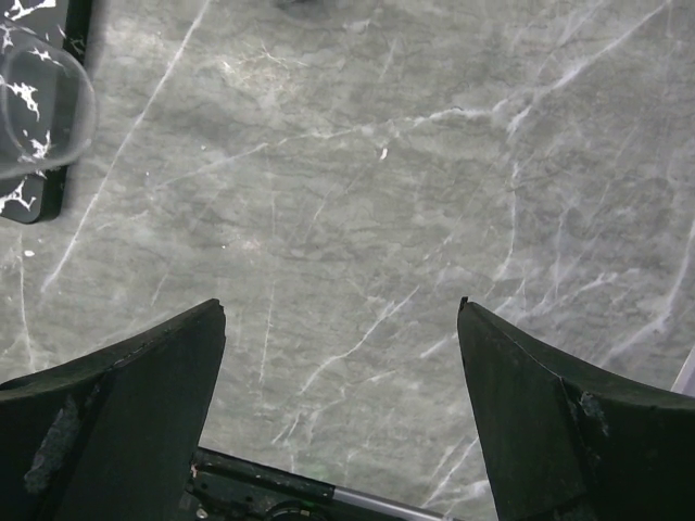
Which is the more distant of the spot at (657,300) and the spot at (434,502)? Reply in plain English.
The spot at (434,502), I'd say.
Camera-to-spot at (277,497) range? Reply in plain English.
Somewhere near 14.5 inches.
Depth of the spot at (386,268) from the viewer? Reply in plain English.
About 12.5 inches.
